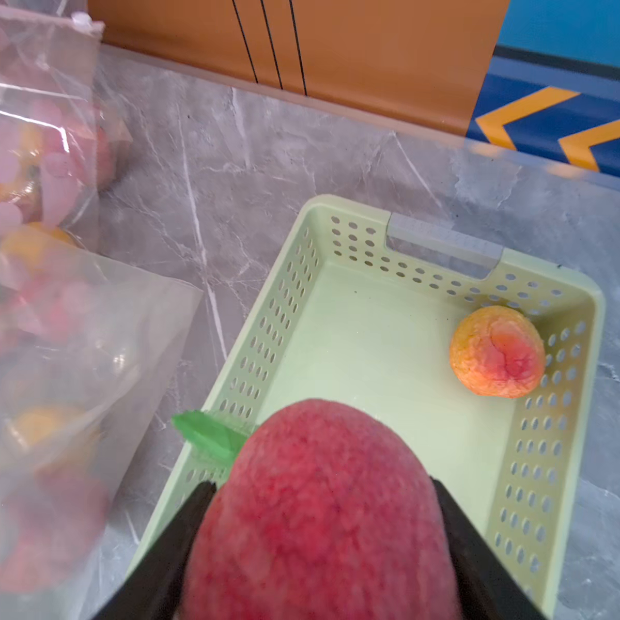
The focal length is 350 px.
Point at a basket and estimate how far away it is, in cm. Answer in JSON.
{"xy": [360, 306], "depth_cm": 31.7}
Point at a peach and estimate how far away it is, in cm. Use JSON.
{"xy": [495, 350], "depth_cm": 23.4}
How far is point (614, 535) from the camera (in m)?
0.244
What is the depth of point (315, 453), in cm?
7.1
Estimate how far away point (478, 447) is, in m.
0.271
